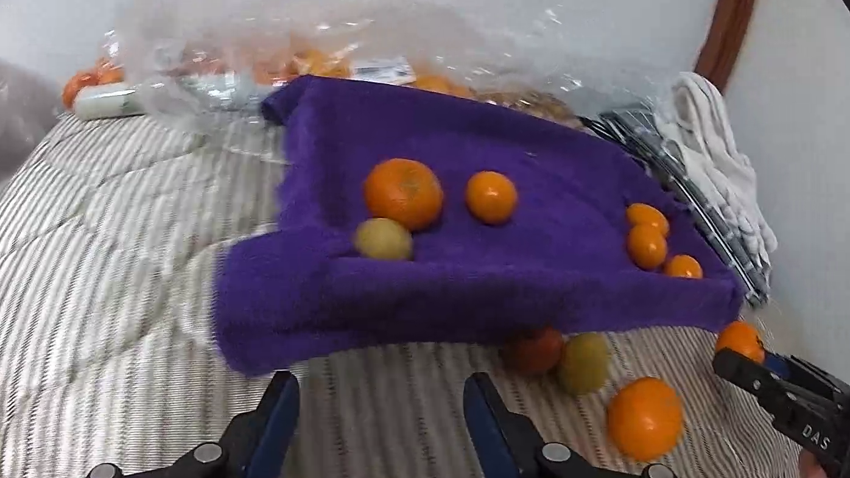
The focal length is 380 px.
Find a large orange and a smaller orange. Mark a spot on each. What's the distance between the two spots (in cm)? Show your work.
Large orange: at (402, 190), depth ≈ 17.9 cm
Smaller orange: at (490, 192), depth ≈ 20.5 cm
Difference across the image ≈ 5.3 cm
Depth difference = 20.5 − 17.9 = 2.6 cm
Distance = √(difference across the image² + depth difference²) = √(5.3² + 2.6²) = 5.9 cm
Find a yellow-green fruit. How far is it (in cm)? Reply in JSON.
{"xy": [581, 371], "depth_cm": 14.3}
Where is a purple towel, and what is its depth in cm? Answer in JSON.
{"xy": [294, 291], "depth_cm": 11.9}
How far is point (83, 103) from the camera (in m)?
0.217
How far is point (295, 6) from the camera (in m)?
0.313
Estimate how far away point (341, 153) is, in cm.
23.2
